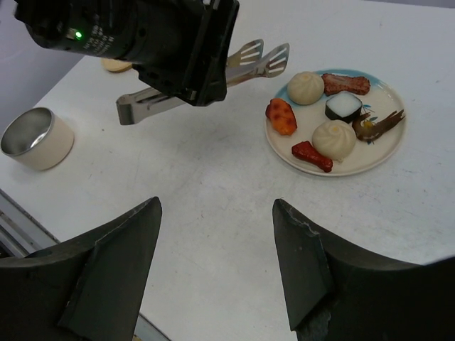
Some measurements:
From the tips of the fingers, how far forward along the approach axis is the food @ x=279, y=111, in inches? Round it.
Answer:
11 inches.
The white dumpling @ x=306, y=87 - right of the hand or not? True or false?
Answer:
True.
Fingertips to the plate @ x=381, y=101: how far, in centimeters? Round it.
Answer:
40 centimeters.
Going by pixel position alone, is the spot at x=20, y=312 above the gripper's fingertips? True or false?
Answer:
False.
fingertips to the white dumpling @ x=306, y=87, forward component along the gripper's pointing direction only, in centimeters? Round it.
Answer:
31 centimeters.
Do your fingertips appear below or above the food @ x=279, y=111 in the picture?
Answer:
Below.
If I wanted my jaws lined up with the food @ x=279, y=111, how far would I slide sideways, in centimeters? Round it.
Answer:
Right: 9 centimeters.
